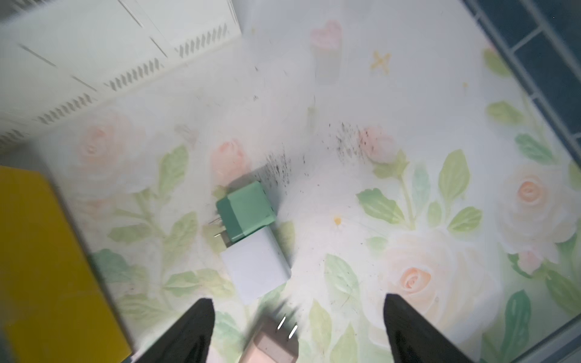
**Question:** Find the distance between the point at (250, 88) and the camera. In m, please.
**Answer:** 0.232 m

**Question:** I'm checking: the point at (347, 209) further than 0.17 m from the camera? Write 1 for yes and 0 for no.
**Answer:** 1

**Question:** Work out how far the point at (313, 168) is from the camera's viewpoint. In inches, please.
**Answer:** 8.7 in

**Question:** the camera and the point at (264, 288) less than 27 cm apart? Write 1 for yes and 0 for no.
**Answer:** 1

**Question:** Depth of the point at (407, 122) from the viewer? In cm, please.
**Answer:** 22.5 cm

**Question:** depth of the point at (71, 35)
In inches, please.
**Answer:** 6.5 in

